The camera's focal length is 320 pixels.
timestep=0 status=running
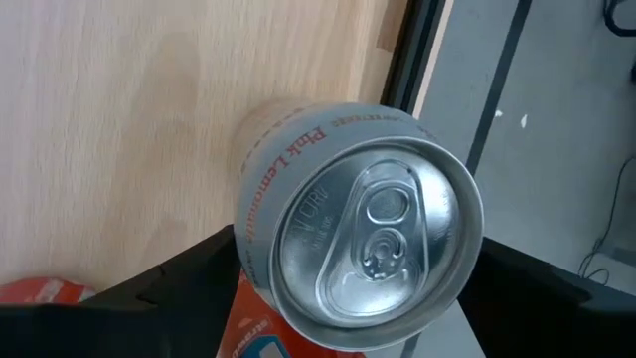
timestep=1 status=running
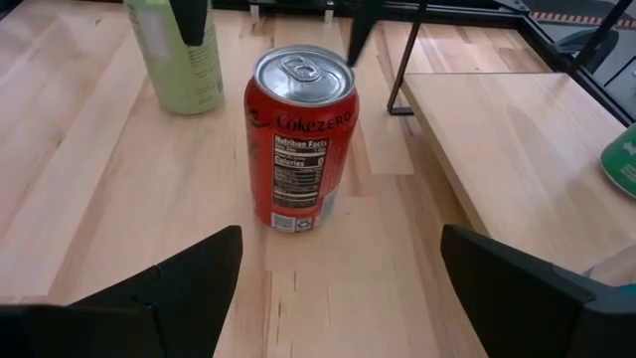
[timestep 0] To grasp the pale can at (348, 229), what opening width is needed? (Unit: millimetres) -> In reality, the pale can at (348, 229) is 68mm wide.
